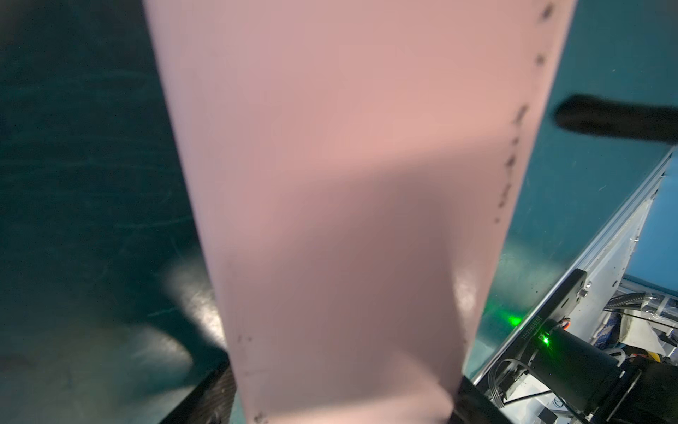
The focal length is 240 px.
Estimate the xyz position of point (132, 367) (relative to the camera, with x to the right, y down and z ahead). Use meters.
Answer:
(-0.069, 0.049, 0.080)

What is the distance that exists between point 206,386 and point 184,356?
1.8 cm

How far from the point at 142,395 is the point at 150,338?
0.95 inches

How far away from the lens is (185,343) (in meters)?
0.086

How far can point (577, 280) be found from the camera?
290 mm

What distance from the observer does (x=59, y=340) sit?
68mm

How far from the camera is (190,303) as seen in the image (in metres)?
0.082

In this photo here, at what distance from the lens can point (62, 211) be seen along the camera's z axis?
2.30 inches

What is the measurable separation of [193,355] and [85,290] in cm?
4.1

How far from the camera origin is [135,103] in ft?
0.188

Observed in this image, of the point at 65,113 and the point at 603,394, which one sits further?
the point at 603,394

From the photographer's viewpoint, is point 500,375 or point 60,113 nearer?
point 60,113

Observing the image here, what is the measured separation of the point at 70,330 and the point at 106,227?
3.2cm

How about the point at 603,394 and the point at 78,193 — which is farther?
the point at 603,394

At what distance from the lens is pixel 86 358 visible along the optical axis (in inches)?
2.86

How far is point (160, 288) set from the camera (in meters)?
0.076

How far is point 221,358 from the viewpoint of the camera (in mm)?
96

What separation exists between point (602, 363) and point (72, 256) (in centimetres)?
46.8

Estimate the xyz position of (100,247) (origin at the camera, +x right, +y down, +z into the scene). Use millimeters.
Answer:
(-64, 9, 65)

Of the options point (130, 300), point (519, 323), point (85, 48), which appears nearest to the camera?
point (85, 48)

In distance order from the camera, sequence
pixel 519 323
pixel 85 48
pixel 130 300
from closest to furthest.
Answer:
1. pixel 85 48
2. pixel 130 300
3. pixel 519 323

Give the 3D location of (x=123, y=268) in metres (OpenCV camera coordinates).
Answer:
(-0.062, 0.015, 0.069)

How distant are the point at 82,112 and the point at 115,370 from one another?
7.5 centimetres
